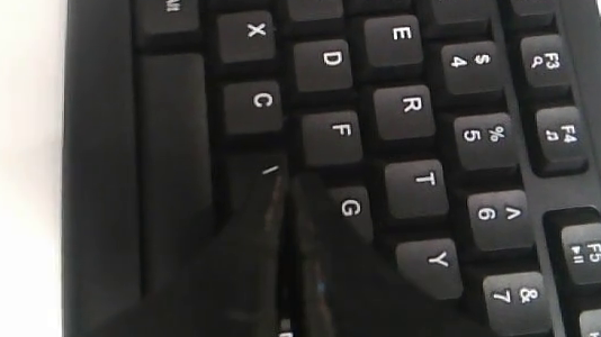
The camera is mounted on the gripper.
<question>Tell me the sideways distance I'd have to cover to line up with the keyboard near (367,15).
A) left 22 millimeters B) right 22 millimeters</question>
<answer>B</answer>
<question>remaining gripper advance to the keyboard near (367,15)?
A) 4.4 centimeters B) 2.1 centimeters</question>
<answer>A</answer>
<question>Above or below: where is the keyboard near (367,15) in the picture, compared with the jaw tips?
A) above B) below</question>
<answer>A</answer>
